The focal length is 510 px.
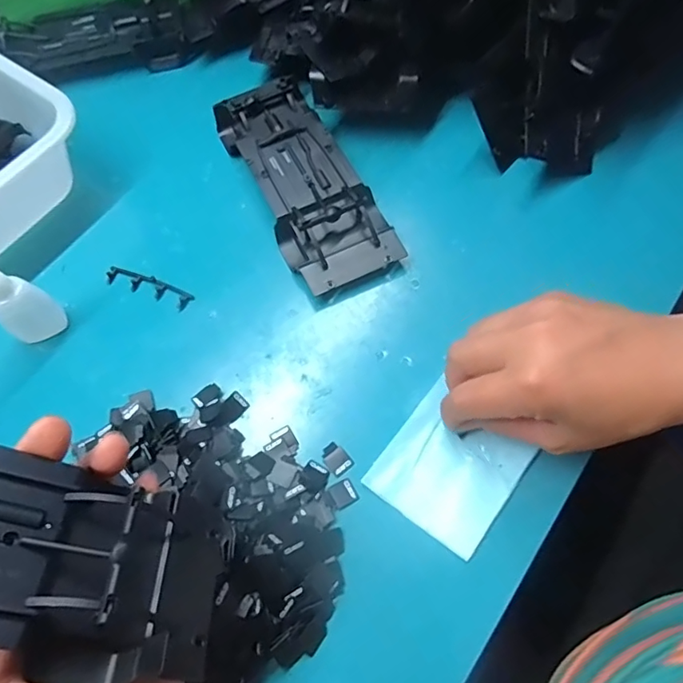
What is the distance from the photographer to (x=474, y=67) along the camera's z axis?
38.0cm

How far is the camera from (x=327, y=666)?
25.9 centimetres

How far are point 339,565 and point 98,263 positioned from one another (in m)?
0.27

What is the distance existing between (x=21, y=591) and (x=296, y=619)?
139mm

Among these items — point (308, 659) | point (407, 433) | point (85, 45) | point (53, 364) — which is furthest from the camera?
point (85, 45)

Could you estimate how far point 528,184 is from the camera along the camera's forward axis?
389 mm

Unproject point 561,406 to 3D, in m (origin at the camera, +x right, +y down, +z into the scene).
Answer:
(0.100, 0.030, 0.234)

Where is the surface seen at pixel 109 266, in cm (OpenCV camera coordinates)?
(-17.2, -5.5, 37.2)

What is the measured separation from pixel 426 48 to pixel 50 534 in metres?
0.38

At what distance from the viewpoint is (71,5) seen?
0.47 meters

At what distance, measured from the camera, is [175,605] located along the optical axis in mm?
200

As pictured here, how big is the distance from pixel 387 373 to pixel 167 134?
0.28 m

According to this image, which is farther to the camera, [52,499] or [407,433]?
[407,433]

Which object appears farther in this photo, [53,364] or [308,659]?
[53,364]

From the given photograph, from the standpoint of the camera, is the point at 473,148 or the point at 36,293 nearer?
the point at 36,293

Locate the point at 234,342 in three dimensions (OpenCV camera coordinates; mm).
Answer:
(-73, 1, 342)

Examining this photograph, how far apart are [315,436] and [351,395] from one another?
0.04 metres

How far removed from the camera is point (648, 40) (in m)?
0.39

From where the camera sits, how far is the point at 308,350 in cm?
33.8

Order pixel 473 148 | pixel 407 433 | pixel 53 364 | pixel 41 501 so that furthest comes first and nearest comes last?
1. pixel 473 148
2. pixel 53 364
3. pixel 407 433
4. pixel 41 501

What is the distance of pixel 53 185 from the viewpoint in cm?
40.1

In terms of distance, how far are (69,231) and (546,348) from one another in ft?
1.16

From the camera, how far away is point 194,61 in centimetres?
45.8
